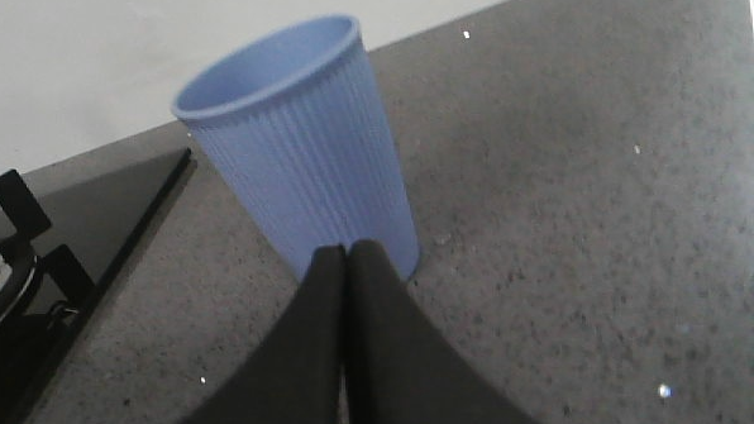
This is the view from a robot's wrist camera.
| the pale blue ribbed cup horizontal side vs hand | Left |
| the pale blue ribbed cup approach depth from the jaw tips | 10.6 centimetres |
